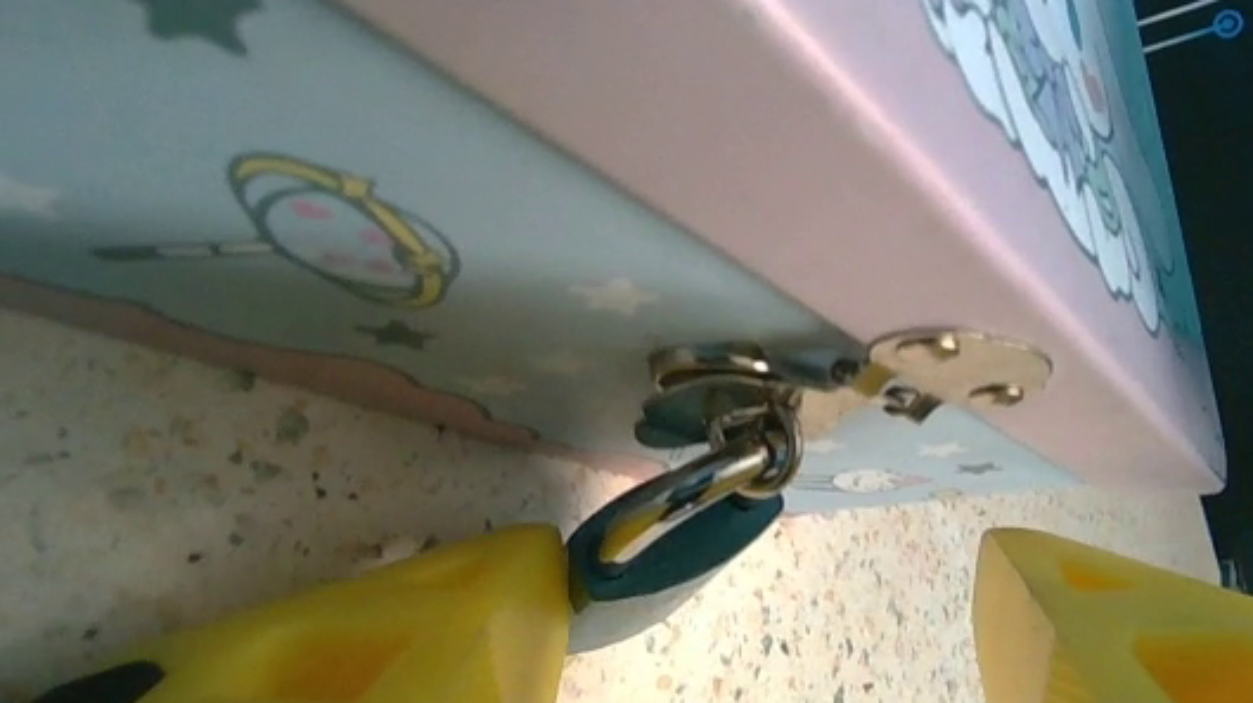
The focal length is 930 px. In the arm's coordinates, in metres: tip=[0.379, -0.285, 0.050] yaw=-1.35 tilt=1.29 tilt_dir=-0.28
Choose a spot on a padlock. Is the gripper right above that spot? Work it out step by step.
Padlock: at (676, 517)
Spot straight below the gripper: (719, 579)
Gap right in the image ≈ -0.012 m
Gap up in the image ≈ 0.004 m
Image right, in the arm's axes = (cos(yaw), sin(yaw)) = (cos(-1.35), sin(-1.35)) = (0.219, -0.976)
Image up, in the arm's axes = (-sin(yaw), cos(yaw)) = (0.976, 0.219)
Move = gap right × image right + gap up × image up = -0.012 × (0.219, -0.976) + 0.004 × (0.976, 0.219) = (0.001, 0.013) m
Target = tip + move = (0.379, -0.285) + (0.001, 0.013) = (0.380, -0.272) m
Length of the move = √(0.001² + 0.013²) = 0.013 m
Lined up (within 0.02 m)? 0.013 < 0.02, so yes
